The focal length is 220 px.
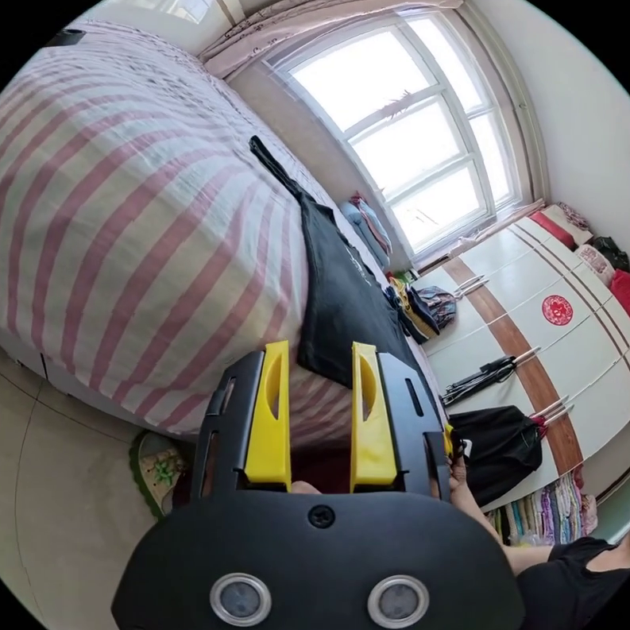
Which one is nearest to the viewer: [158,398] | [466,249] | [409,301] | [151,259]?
[151,259]

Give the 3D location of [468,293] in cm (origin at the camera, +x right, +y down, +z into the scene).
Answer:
(155.9, -26.0, 197.8)

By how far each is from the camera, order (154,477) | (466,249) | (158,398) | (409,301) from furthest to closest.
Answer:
1. (466,249)
2. (409,301)
3. (154,477)
4. (158,398)

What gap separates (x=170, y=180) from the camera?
0.129m

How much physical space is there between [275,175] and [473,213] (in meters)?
3.136

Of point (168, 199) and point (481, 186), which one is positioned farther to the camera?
point (481, 186)

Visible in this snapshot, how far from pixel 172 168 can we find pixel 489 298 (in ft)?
8.076

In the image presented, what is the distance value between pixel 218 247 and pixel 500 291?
8.150ft

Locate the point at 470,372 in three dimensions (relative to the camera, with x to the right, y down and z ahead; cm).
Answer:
(131.5, 44.4, 156.9)

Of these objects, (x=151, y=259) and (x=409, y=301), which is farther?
(x=409, y=301)

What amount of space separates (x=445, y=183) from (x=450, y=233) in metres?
0.656

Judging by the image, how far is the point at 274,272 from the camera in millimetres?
209

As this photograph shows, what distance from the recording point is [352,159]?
1.874 metres

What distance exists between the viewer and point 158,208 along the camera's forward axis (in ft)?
0.399

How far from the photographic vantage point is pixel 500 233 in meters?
2.086

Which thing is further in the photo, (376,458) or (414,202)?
(414,202)

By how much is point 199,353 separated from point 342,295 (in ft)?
0.742

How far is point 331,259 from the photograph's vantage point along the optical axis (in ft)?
1.306

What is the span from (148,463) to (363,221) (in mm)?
1950

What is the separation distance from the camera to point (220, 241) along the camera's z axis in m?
0.159

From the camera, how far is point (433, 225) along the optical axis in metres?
2.593

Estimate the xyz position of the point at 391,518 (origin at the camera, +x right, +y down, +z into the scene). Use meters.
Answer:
(0.019, 0.049, 0.038)

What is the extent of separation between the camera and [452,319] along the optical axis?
188.4 centimetres
